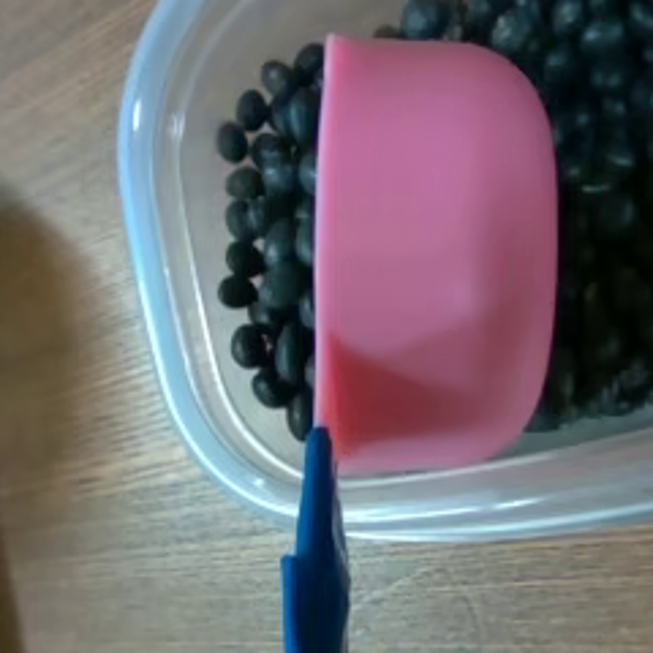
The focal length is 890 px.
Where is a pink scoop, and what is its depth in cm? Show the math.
Pixel: (433, 164)
Opposite edges: (316, 254), (556, 254)
Size in the image = 556 - 316 = 240 px
True size: about 3.7 cm
Distance from the camera = focal length * true size / size in the image = 890 * 3.7 / 240 = 13.7 cm
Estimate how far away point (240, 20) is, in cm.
17.4
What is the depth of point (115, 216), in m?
0.285
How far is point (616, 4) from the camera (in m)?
0.165
